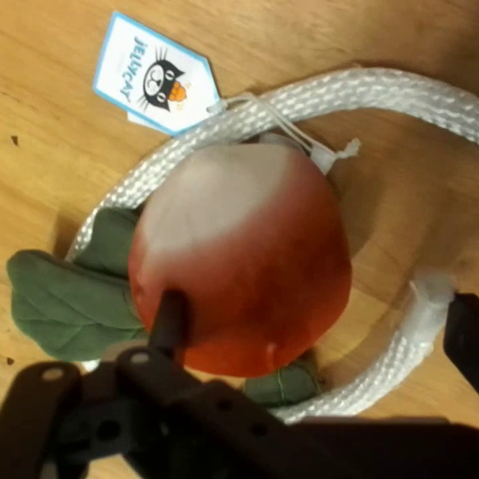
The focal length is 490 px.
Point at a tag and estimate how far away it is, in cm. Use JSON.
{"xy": [154, 78], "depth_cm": 18.9}
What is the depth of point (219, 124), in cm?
18.7
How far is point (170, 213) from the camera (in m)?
0.17
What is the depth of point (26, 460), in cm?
8.3
